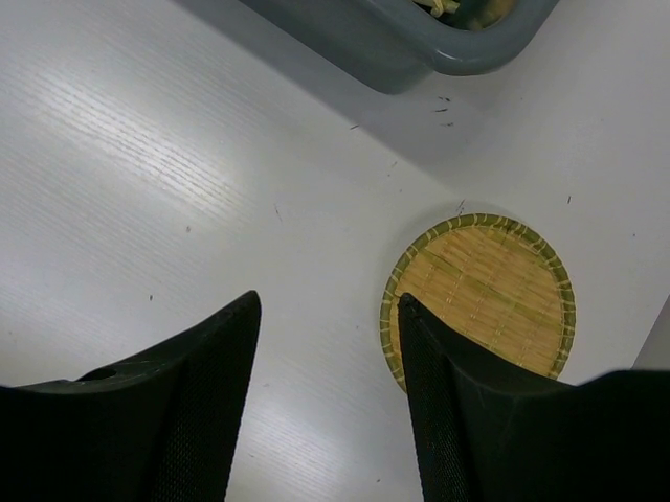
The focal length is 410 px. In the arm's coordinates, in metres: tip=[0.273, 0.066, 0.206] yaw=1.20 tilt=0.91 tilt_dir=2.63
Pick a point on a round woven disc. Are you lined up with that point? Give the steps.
Round woven disc: pixel (483, 271)
Spot straight below the gripper: (299, 277)
Error right in the image ≈ 0.157 m
Error up in the image ≈ 0.004 m
Image right, in the arm's axes = (cos(yaw), sin(yaw)) = (cos(1.20), sin(1.20)) = (0.362, 0.932)
Image up, in the arm's axes = (-sin(yaw), cos(yaw)) = (-0.932, 0.362)
Move = error right * image right + error up * image up = 0.157 * (0.362, 0.932) + 0.004 * (-0.932, 0.362) = (0.053, 0.148) m
Goal = tip + move = (0.273, 0.066) + (0.053, 0.148) = (0.326, 0.214) m
Length of the move = sqrt(0.053^2 + 0.148^2) = 0.157 m
Lined up (within 0.02 m)? 0.157 >= 0.02, so no
